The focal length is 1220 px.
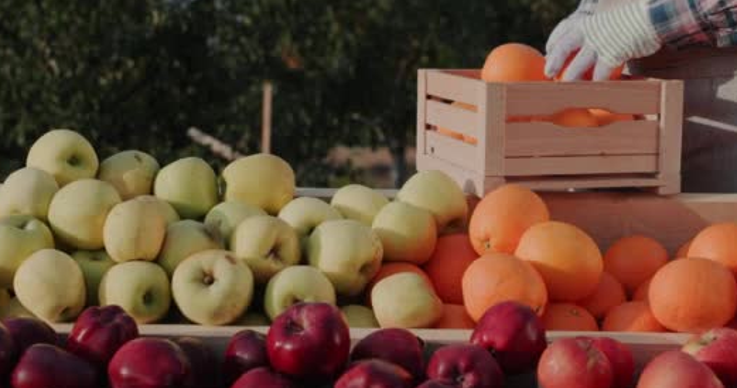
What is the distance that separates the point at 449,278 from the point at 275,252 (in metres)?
0.35

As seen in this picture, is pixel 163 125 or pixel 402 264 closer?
pixel 402 264

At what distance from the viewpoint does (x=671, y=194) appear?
265 cm

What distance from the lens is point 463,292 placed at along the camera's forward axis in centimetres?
223

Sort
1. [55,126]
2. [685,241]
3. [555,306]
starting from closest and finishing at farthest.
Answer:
[555,306], [685,241], [55,126]

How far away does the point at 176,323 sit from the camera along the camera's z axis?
2226mm

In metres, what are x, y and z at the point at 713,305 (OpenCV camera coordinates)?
(0.59, 0.19, 2.09)

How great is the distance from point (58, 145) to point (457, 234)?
85 centimetres

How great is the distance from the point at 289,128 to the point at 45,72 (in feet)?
4.18

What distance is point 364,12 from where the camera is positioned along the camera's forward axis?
256 inches

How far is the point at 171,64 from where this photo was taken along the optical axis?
6.40 meters

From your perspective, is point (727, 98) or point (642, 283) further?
point (727, 98)

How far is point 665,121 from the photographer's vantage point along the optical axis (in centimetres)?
258

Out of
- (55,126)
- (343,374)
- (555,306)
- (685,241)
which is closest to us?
(343,374)

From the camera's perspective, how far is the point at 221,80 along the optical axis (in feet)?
21.4

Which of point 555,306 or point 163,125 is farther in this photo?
point 163,125

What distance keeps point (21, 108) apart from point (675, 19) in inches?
165

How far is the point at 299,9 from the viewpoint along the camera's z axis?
6.32 meters

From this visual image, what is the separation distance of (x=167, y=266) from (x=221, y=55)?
14.0ft

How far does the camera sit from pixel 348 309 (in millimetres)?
2252

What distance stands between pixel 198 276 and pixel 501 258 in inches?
21.1

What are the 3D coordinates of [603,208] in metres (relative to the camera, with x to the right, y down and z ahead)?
(0.51, 0.03, 2.63)

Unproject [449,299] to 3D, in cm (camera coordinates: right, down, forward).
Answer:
(16, 21, 237)
